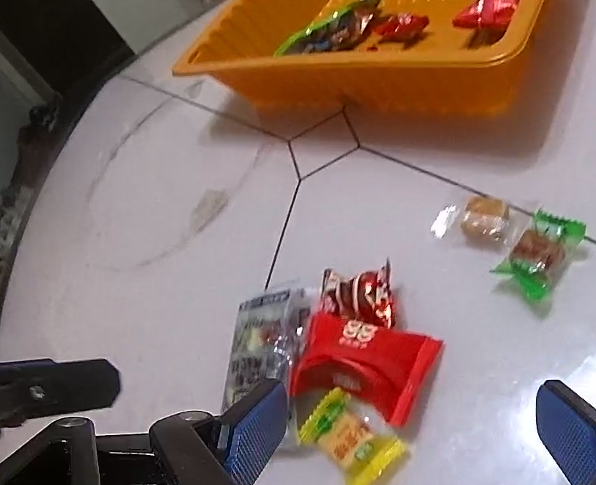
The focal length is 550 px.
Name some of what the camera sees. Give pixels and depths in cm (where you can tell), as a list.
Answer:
- orange tray (237, 52)
- big red packet (369, 356): 23.2 cm
- clear-wrapped brown sweet (483, 217)
- silver packet (259, 338): 27.4 cm
- red-and-white candy (358, 294): 26.5 cm
- green-wrapped candy (538, 257): 22.7 cm

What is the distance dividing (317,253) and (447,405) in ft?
0.405

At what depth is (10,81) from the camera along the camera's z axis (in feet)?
9.263

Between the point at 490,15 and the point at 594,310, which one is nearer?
the point at 594,310

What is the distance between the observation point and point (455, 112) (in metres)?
0.325

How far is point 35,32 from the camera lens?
276.4 cm

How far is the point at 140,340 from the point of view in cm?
35.9

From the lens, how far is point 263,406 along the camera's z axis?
117 mm

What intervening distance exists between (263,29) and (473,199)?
270mm

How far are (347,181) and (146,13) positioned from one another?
131.4 centimetres

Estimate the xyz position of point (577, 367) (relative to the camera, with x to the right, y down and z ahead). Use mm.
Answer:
(117, 54, 207)

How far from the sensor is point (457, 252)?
0.887ft

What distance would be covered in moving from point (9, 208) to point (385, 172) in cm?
249.8

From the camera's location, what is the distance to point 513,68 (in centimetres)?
28.2

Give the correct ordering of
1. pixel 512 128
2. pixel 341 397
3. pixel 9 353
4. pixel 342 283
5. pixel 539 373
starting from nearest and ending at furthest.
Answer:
pixel 539 373, pixel 341 397, pixel 342 283, pixel 512 128, pixel 9 353

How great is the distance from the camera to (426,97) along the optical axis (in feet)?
1.058

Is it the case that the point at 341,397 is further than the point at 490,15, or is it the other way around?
the point at 490,15

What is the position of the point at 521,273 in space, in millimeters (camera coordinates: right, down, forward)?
(99, 14, 230)
